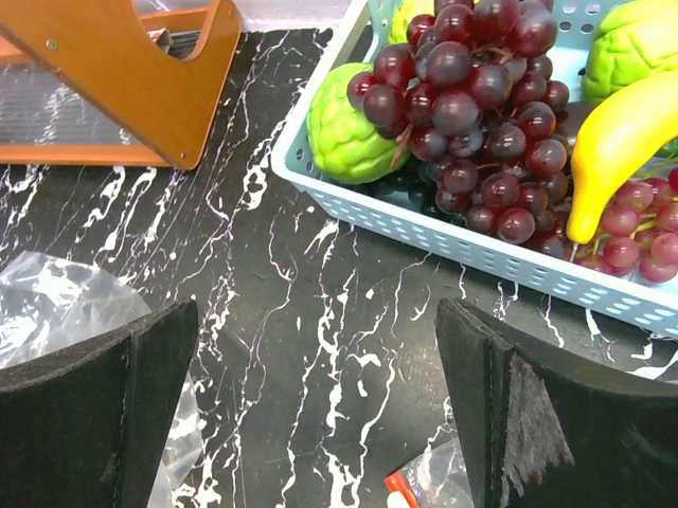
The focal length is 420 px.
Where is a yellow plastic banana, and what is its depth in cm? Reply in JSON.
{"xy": [634, 122], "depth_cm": 19.8}
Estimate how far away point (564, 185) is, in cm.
21.7
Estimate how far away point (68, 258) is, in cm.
41.7
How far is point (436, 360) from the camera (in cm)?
28.1
